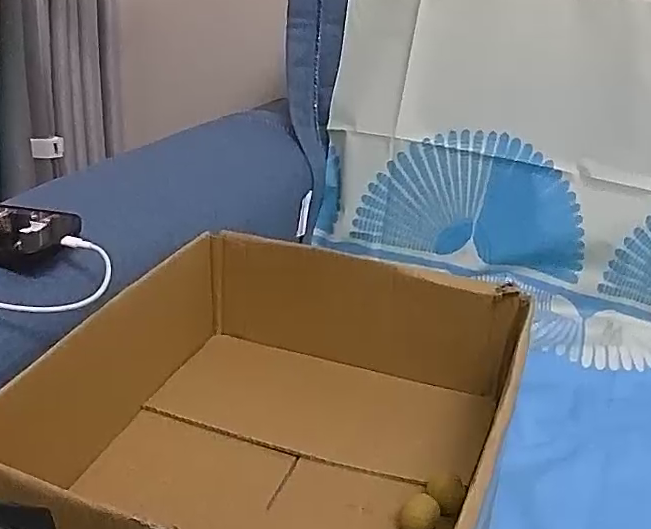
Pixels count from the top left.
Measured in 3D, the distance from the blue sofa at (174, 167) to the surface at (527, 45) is 410 mm.
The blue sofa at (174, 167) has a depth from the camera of 755 mm.
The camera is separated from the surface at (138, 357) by 567 mm.
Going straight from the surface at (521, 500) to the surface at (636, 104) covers 471 mm.
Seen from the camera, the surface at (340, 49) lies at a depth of 898 mm.
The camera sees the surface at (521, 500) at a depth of 539 mm.
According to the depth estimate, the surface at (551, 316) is 795 mm from the camera.
